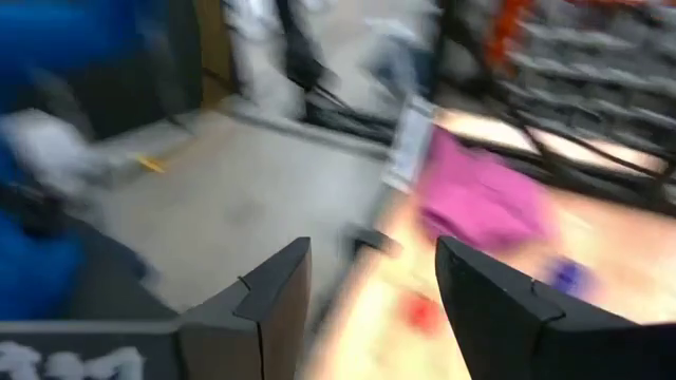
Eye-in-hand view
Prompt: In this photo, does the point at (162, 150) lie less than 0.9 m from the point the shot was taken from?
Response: no

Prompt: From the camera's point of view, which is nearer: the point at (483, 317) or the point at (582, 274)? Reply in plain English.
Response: Looks like the point at (483, 317).

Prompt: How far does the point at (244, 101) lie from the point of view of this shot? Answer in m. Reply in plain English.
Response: 2.51 m, roughly.

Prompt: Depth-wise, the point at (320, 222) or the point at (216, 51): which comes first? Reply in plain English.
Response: The point at (320, 222) sits closer.

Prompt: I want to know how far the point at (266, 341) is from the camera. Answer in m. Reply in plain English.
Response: 0.06 m, roughly.

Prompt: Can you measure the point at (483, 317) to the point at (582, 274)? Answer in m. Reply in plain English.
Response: About 0.39 m, straight-line.

